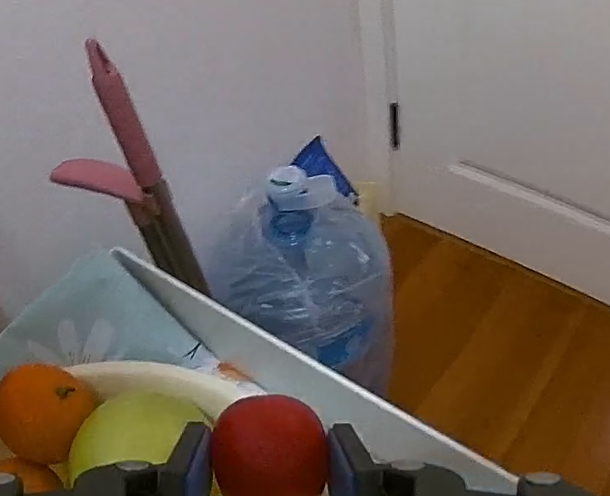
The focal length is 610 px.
Is there a red fruit in this image? Reply YES or NO. YES
